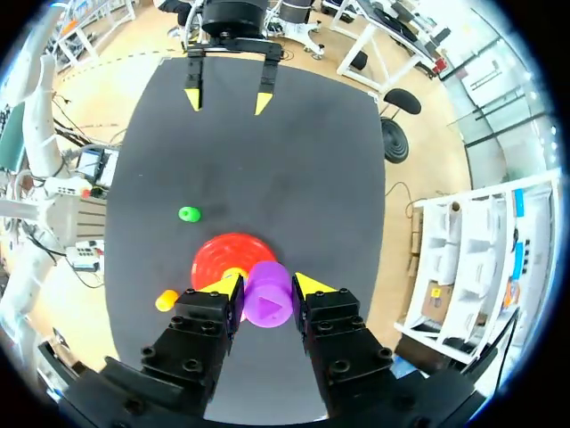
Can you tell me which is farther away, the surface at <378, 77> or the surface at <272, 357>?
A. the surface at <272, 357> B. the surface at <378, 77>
B.
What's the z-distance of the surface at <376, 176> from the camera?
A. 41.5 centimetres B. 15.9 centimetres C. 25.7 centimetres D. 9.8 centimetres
A.
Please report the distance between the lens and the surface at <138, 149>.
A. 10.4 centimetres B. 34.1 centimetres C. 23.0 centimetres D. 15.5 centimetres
B.
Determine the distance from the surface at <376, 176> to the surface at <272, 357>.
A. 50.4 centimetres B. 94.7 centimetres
A.
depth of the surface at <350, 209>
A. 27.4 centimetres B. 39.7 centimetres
B.
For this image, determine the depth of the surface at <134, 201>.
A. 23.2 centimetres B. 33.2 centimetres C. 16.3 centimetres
B.
